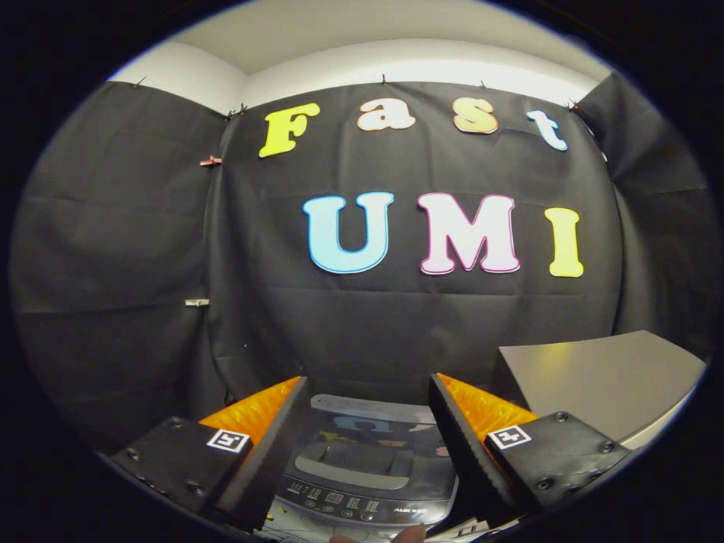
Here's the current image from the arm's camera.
<question>Which of the black cloth wall at (394, 316) and the point at (277, 153) is at the front, depth-wise?</question>
<answer>The black cloth wall at (394, 316).</answer>
<question>So how far away from us is the point at (359, 359) in this picture?</question>
<answer>807 mm.</answer>
<question>How distant is the point at (256, 231) from the black cloth wall at (394, 316)?</question>
<answer>643 mm.</answer>
